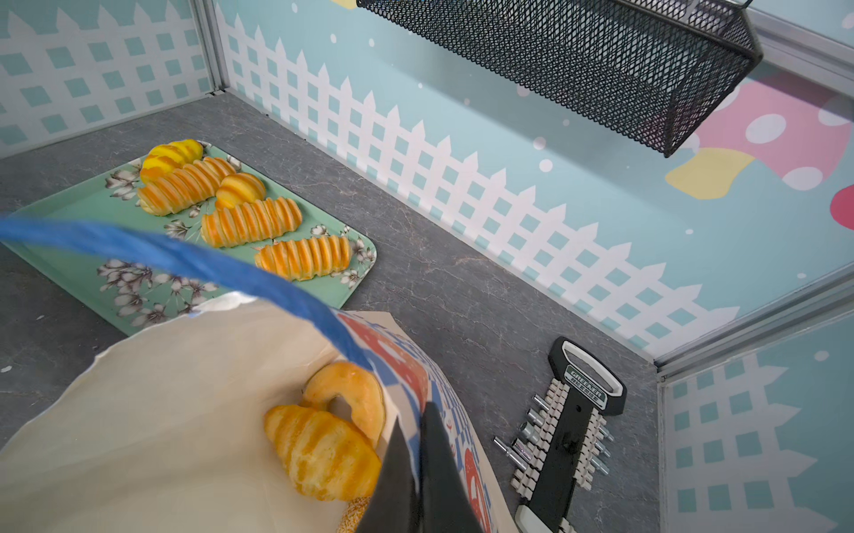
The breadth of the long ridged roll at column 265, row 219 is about 5.9cm.
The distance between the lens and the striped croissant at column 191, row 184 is 49.4cm.
